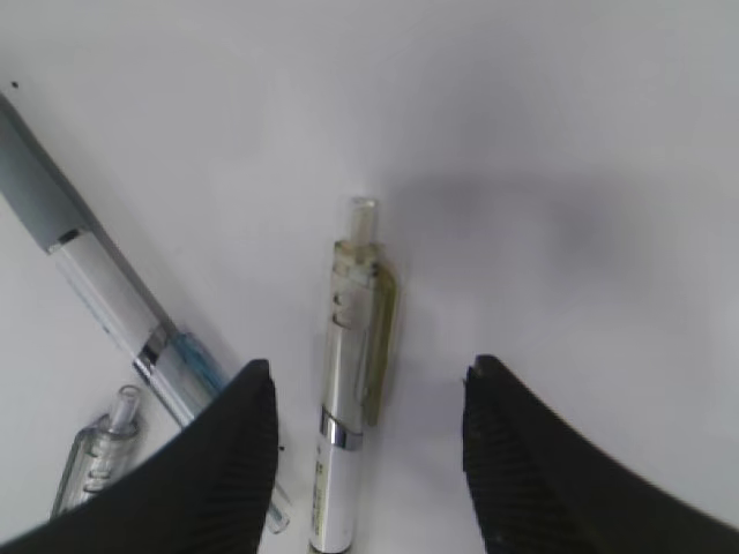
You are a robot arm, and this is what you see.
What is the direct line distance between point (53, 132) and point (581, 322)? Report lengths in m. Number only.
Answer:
0.140
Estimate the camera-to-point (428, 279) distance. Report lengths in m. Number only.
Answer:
0.142
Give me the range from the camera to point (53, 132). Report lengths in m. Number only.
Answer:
0.143
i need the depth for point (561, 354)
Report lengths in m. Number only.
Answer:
0.143
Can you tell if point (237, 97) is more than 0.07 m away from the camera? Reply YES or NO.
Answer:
YES
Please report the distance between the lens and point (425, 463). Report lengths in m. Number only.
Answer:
0.155
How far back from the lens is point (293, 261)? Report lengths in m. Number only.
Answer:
0.144
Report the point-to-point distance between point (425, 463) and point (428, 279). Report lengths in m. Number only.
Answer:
0.052
